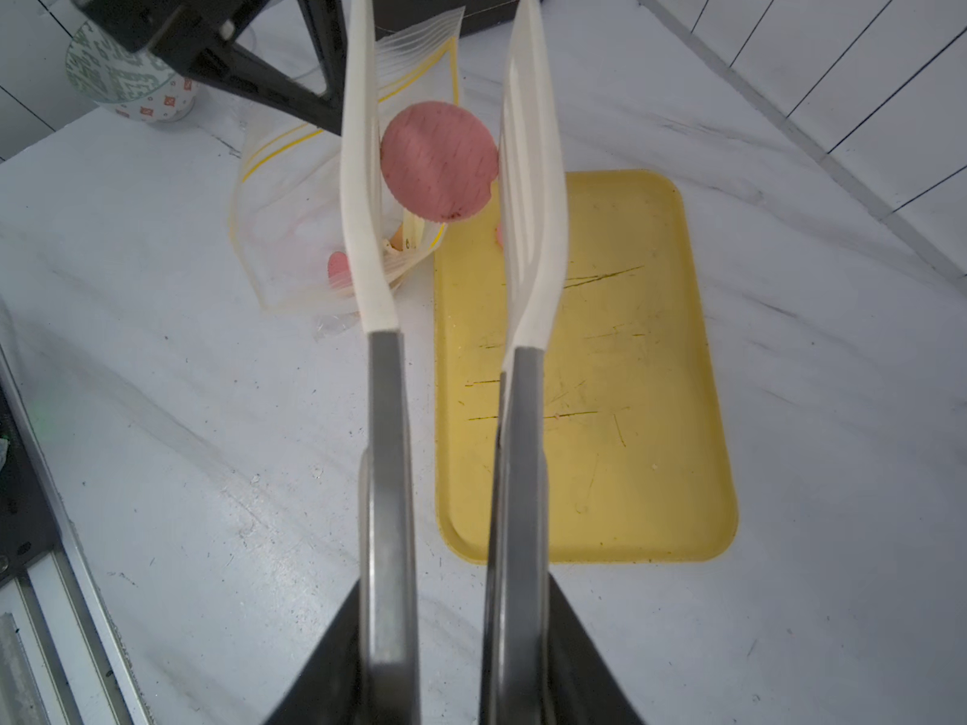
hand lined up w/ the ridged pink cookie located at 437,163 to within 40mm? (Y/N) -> N.
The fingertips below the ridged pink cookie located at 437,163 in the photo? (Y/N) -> Y.
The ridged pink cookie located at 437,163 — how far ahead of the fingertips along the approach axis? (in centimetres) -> 8.3cm.
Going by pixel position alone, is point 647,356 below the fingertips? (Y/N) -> N.
